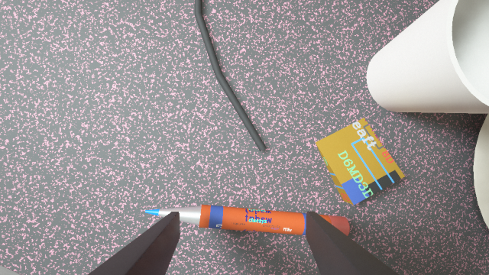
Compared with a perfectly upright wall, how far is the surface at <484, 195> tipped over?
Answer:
Around 74°.
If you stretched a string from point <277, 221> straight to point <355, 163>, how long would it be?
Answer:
Around 0.07 m.
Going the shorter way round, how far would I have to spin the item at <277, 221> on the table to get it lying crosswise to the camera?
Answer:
Around 7°.
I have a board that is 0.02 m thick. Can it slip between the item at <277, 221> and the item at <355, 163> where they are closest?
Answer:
No.
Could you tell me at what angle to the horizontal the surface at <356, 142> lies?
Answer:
Around 18°.
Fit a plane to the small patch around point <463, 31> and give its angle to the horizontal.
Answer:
Around 82°.
